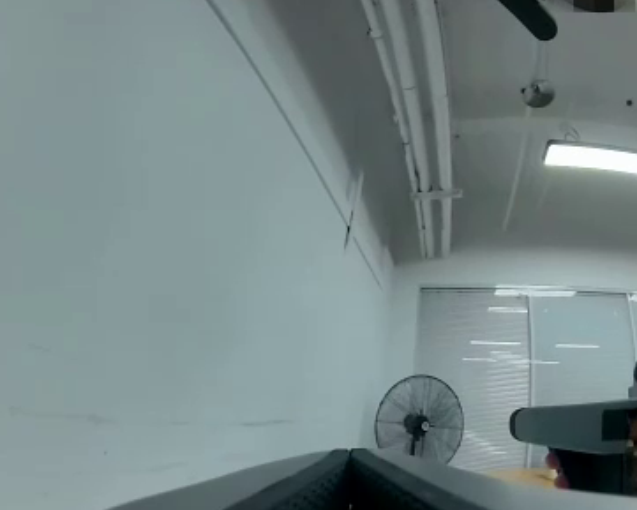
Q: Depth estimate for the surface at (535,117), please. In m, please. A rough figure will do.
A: about 1.8m
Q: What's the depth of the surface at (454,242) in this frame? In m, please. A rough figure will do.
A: about 2.8m
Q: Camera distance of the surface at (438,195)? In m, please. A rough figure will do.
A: about 2.0m
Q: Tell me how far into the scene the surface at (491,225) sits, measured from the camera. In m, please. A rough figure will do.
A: about 2.7m
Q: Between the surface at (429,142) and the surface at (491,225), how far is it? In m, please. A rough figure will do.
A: about 1.5m
